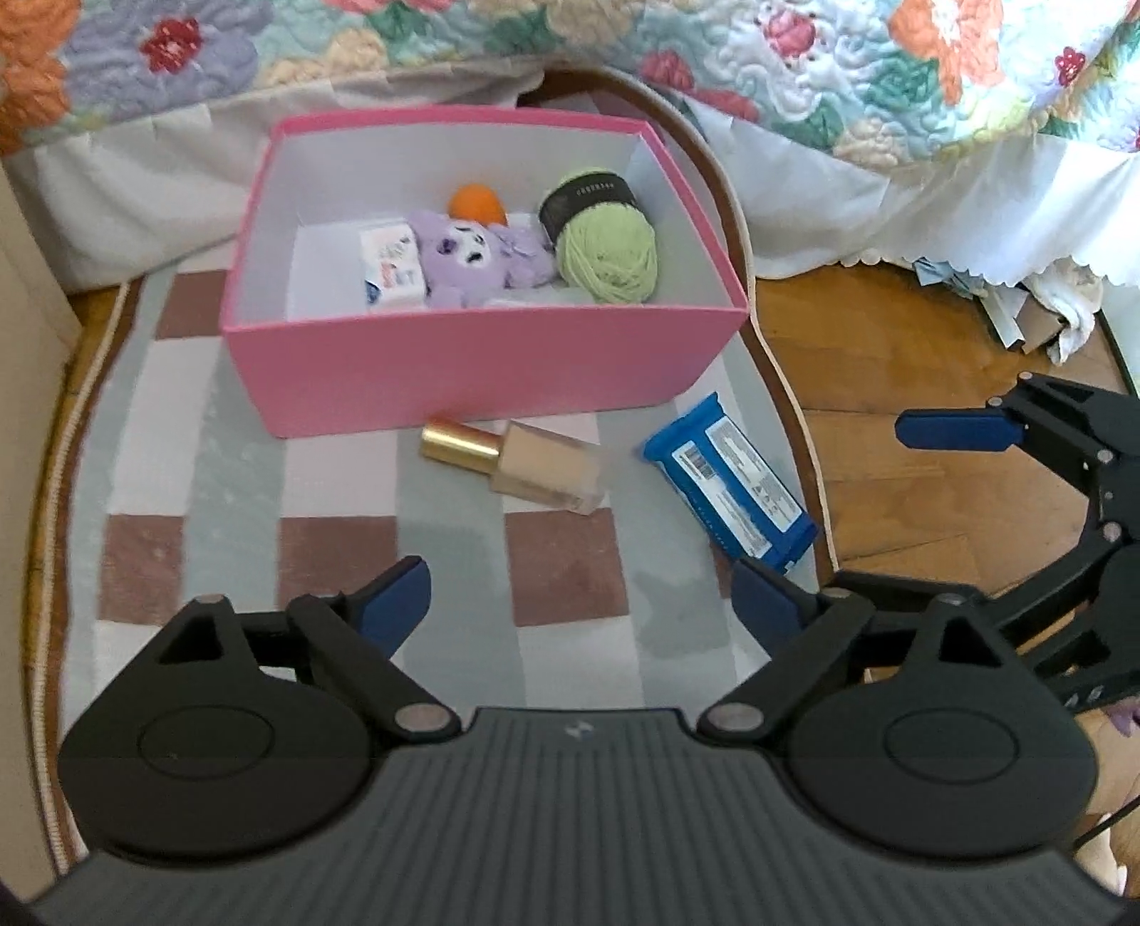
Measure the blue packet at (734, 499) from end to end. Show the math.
Real size: about 12.4 cm
Opposite edges: (675, 420), (787, 568)
Size in pixels = sqrt((787 - 675)^2 + (568 - 420)^2) = 186 px
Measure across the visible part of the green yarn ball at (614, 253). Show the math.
Real size: about 7.1 cm
Opposite edges: (555, 253), (656, 253)
Size in pixels = 656 - 555 = 101 px
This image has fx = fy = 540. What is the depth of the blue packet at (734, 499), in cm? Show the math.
Distance from the camera = focal length * real size / size in pixels = 540 * 12.4 / 186 = 36.0 cm
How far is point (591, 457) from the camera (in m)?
0.30
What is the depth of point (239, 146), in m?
0.30
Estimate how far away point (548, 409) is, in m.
0.34
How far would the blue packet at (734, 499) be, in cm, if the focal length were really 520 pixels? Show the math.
Distance from the camera = focal length * real size / size in pixels = 520 * 12.4 / 186 = 34.7 cm
